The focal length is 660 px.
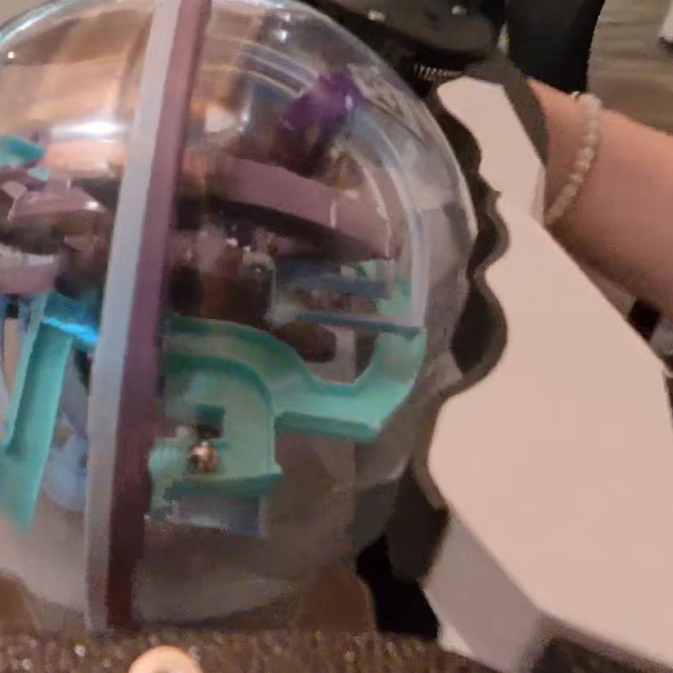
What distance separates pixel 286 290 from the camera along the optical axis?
12.2 centimetres

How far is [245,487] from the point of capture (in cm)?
12.6

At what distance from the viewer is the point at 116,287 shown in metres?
0.09

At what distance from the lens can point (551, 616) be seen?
70mm

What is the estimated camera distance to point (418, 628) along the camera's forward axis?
22.2 centimetres

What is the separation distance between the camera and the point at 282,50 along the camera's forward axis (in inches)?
4.95
